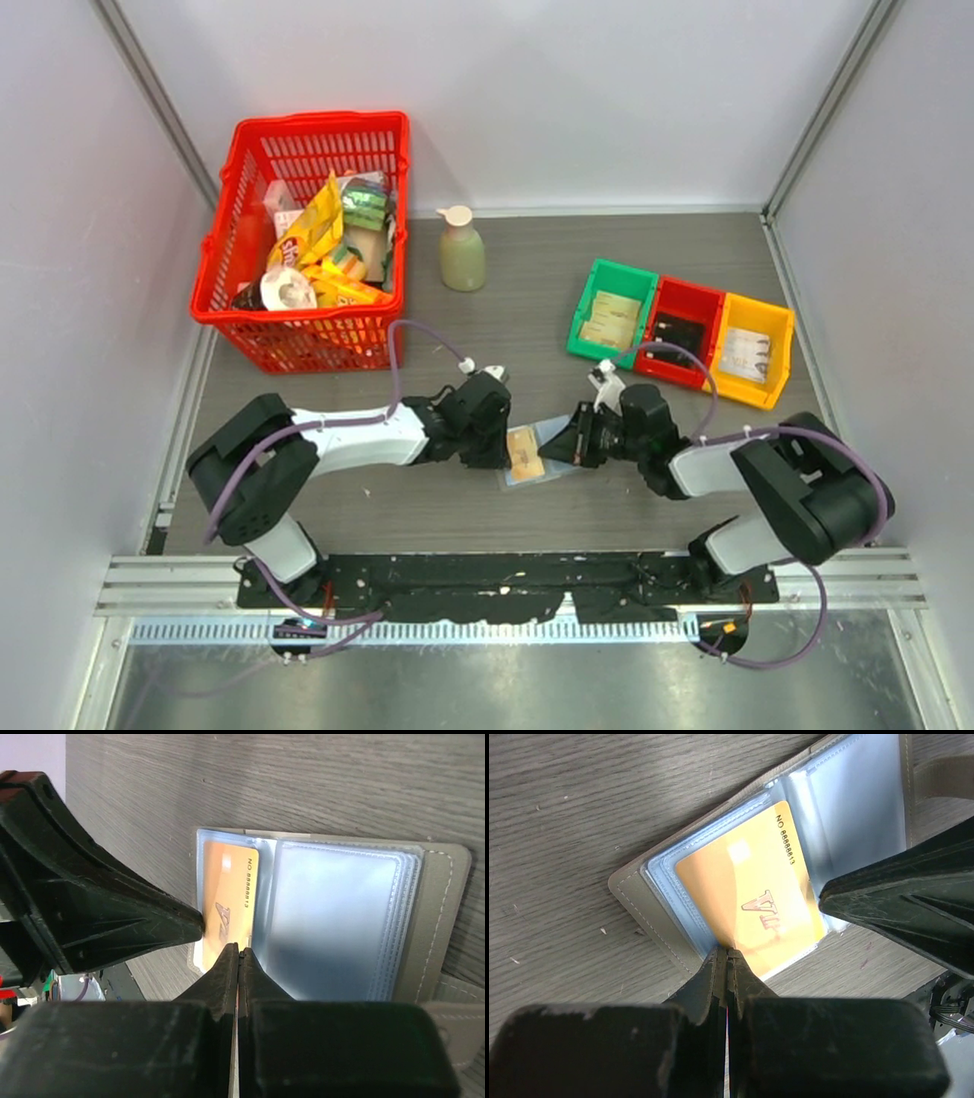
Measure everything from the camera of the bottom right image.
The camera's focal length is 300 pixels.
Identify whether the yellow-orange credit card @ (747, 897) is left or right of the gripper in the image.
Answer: Looks like right.
